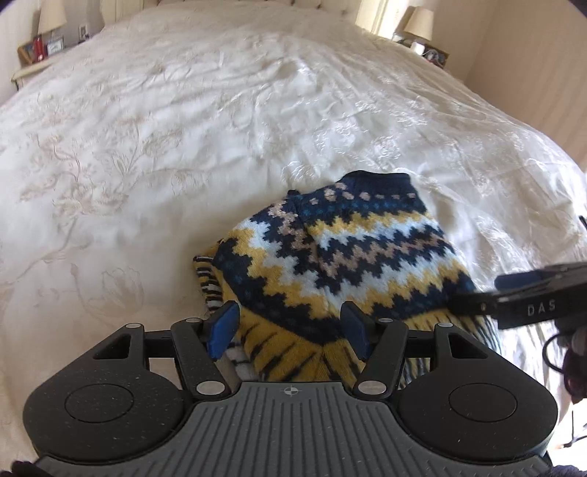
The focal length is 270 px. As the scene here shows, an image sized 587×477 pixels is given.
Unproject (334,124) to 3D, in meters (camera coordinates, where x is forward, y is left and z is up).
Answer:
(0.392, -0.067, 0.187)

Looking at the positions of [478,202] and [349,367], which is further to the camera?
[478,202]

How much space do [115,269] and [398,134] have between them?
448 millimetres

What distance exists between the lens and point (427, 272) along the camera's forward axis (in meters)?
0.197

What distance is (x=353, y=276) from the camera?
0.188 m

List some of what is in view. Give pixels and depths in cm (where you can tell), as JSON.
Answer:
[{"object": "small knitted sweater", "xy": [341, 252], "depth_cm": 19.8}, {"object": "white bedspread", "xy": [183, 128], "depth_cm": 31.7}, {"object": "wall", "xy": [531, 73]}]

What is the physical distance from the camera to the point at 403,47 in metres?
1.101

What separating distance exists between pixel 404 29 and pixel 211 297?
6.949 ft

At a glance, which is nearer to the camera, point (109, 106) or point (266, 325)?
point (266, 325)

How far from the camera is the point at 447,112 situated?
0.520 metres

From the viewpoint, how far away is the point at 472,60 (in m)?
1.537

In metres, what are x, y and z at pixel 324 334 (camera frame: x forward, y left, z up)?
(0.154, -0.020, -0.053)

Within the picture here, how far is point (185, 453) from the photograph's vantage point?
0.126 ft

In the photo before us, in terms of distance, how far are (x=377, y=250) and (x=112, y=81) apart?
57.9 cm

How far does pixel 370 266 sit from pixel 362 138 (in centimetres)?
26.3

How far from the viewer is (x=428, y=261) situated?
0.204 metres

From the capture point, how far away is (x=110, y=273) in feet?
0.606

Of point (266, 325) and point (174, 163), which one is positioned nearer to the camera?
point (266, 325)
